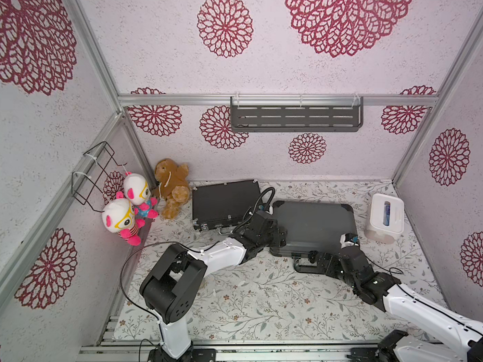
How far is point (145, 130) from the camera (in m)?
1.061
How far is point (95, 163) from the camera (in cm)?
80.0
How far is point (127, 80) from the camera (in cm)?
90.4
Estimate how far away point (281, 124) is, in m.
0.954
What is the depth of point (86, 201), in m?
0.738
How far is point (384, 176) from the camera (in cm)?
126.4
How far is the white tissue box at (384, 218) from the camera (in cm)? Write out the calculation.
Physical size: about 21.2 cm
Opposite edges: (384, 193), (384, 243)
Apparent size = 243 - 193 = 50 px
Focal length: about 250 px
Distance from the camera = focal length * physical size / apparent size = 250 * 21.2 / 50 = 106.0 cm
